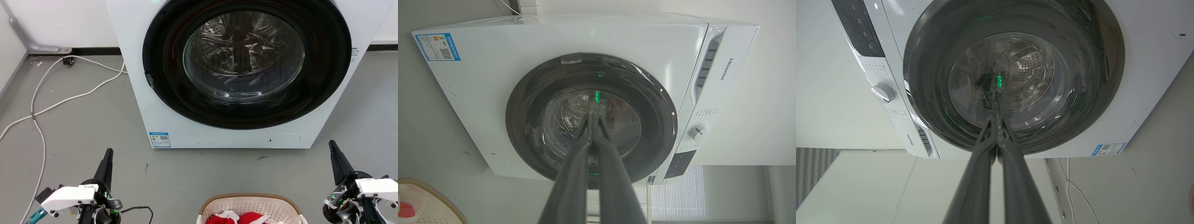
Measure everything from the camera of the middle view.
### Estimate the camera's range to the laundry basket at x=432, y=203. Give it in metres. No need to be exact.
About 0.32 m

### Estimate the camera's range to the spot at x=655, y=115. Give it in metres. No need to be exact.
About 0.41 m

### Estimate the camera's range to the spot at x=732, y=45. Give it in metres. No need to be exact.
About 0.35 m

